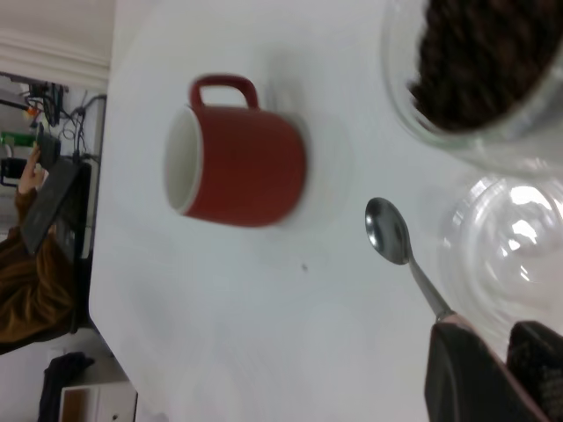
| camera distance difference the spot at (55,319) vs the spoon at (388,231) | 171.2 cm |
| the beans at (484,61) distance to camera | 19.1 cm |
| measured depth of the lid at (510,245) | 25.7 cm |
| measured depth of the red cup at (237,163) | 36.6 cm |
